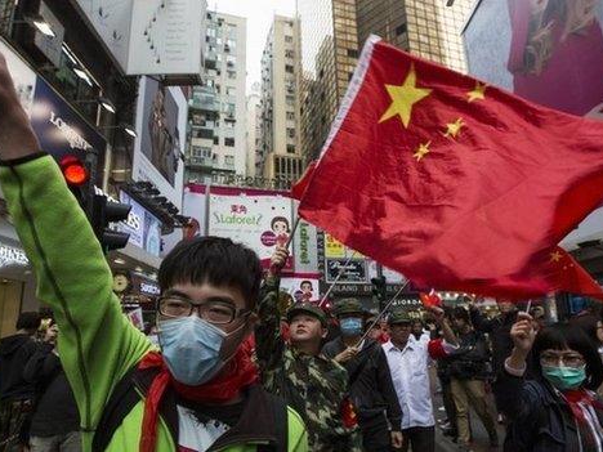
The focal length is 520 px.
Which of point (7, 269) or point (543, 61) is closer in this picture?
point (7, 269)

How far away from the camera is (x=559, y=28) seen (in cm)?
1731

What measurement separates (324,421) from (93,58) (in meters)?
19.6

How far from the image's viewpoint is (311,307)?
423 cm

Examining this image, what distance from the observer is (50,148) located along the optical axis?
41.7 ft

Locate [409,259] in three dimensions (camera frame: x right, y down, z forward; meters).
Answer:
(0.80, 0.25, 3.83)

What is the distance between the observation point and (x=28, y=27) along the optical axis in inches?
546

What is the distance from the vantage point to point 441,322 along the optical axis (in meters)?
6.15

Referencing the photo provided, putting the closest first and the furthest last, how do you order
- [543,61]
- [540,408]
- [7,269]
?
1. [540,408]
2. [7,269]
3. [543,61]

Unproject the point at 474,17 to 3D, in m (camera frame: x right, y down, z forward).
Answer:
(8.49, -10.23, 25.28)

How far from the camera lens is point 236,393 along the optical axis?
63.9 inches

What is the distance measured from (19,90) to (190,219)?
1728cm

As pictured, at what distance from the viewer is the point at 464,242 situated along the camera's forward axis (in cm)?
375

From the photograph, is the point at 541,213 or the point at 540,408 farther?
the point at 541,213

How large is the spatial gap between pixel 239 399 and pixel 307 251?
39.0 metres

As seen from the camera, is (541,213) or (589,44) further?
(589,44)

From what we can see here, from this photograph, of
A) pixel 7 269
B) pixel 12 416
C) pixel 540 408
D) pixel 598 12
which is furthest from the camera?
pixel 598 12

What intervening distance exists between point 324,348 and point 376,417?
96 cm

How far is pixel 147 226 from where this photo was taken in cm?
2198

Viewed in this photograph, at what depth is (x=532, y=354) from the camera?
3.27 metres

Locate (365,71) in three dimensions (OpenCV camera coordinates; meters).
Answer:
(0.55, -1.33, 4.45)

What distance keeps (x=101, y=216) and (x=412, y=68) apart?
9.74 ft

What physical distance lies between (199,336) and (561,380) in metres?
2.49
